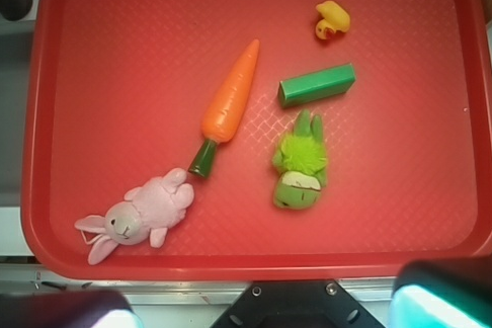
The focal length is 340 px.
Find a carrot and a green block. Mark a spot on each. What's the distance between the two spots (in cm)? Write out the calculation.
Carrot: at (232, 103), depth: about 28.5 cm
Green block: at (316, 84), depth: about 28.5 cm
Gap across the image: about 7.4 cm
Depth gap = 28.5 - 28.5 = 0.0 cm
Distance = sqrt(gap across the image^2 + depth gap^2) = sqrt(7.4^2 + 0.0^2) = 7.4 cm
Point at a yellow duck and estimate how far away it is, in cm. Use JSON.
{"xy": [333, 19], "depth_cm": 29.6}
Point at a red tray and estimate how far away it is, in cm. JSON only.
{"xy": [407, 222], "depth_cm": 29.9}
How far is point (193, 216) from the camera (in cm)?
29.4
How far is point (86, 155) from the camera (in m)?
0.298
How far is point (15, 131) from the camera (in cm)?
31.0
